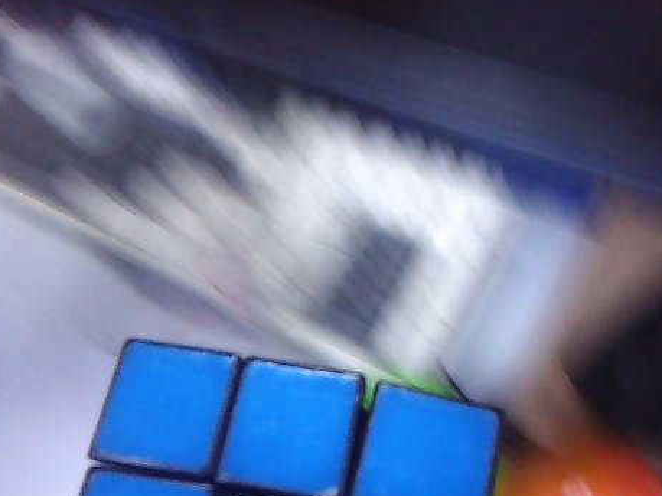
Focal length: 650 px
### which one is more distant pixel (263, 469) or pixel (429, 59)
pixel (429, 59)

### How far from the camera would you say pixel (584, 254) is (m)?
0.436 meters

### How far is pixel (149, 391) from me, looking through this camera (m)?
0.097 meters

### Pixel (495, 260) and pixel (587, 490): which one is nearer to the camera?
pixel (587, 490)

